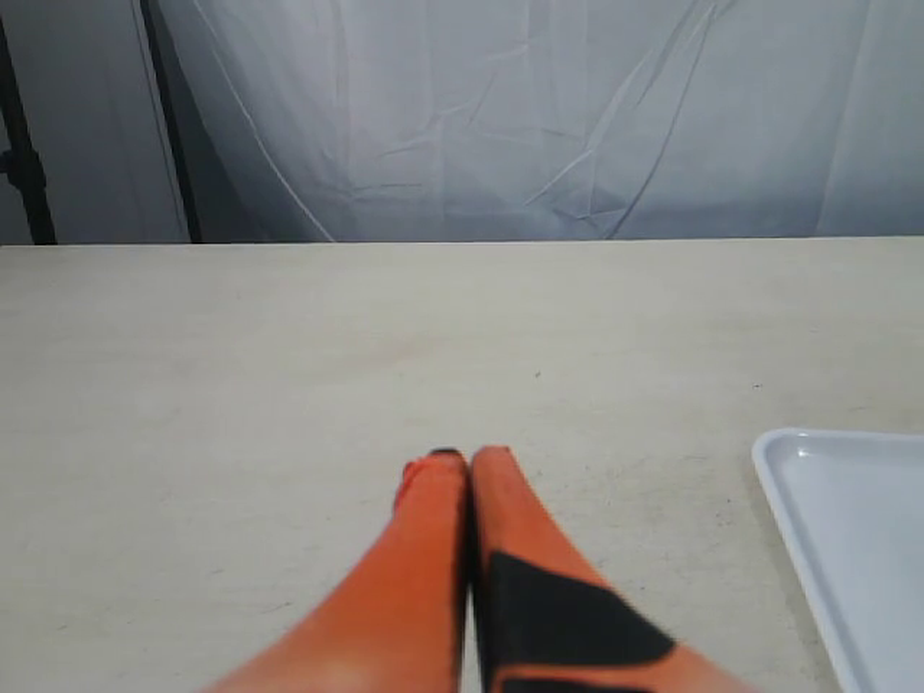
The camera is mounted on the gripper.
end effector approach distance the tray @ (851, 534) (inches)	8
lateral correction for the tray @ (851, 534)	right
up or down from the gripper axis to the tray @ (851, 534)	down
